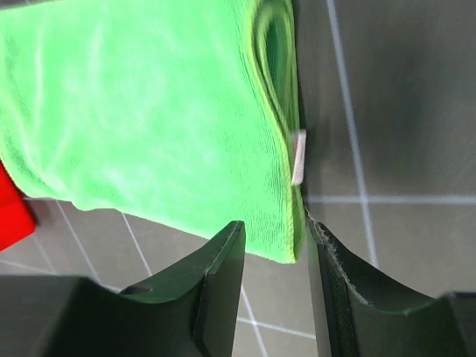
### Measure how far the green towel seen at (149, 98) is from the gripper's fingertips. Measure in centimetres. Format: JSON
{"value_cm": 11.0}

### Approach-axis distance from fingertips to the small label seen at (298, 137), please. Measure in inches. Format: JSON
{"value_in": 1.7}

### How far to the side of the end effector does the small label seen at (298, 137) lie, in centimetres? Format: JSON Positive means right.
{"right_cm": 1.1}

